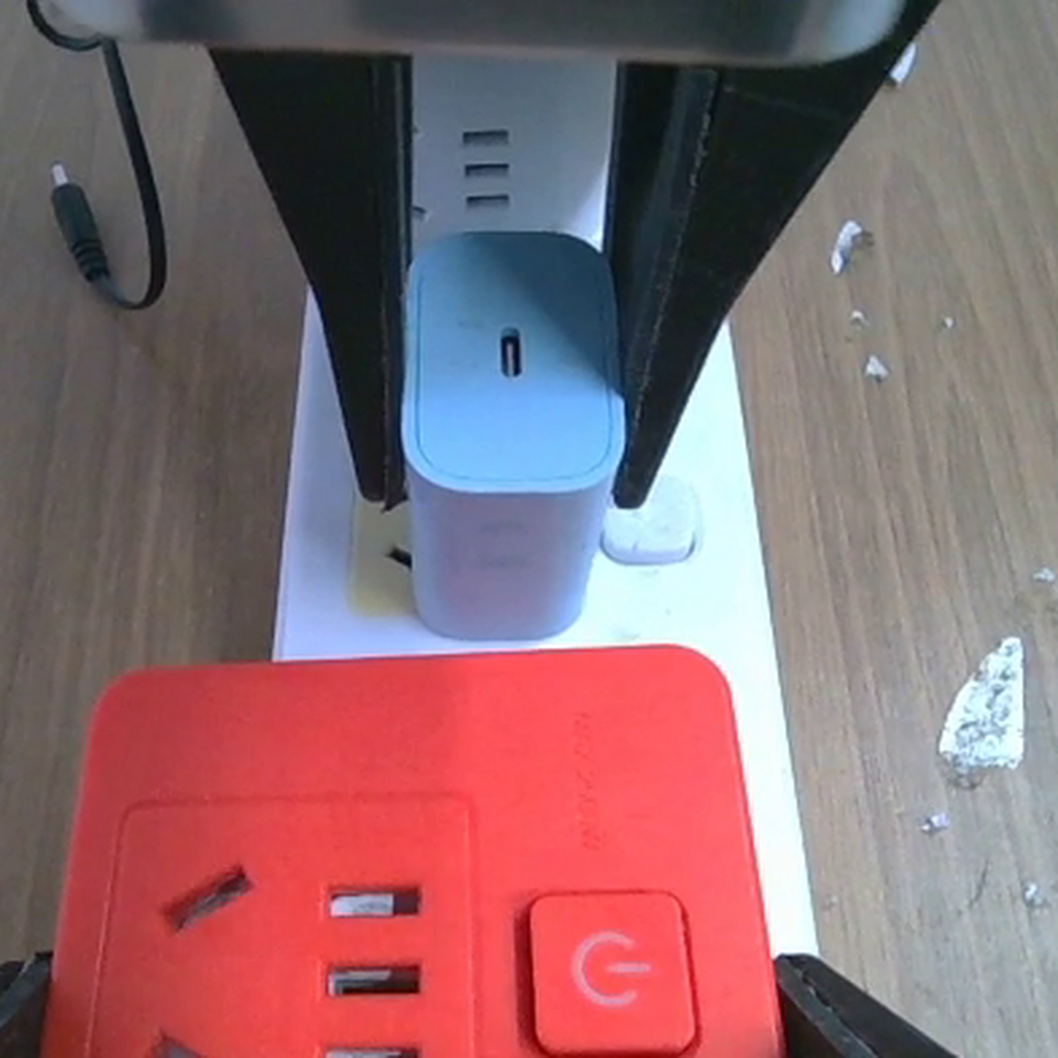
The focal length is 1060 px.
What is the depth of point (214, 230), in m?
0.251
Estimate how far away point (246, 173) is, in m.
0.259
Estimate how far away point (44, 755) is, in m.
0.194
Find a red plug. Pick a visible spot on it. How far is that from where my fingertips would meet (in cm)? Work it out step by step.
Where the fingertips would meet: pixel (413, 1028), depth ≈ 9.5 cm
Red plug: pixel (410, 935), depth ≈ 8.5 cm
Forward = object depth - fingertip depth = 8.5 - 9.5 = -1.0 cm
Right of the fingertips ≈ 0.0 cm
Down from the fingertips ≈ -1.1 cm
Distance = √(forward² + right² + down²) = √((-1.0)² + 0.0² + (-1.1)²) = 1.5 cm
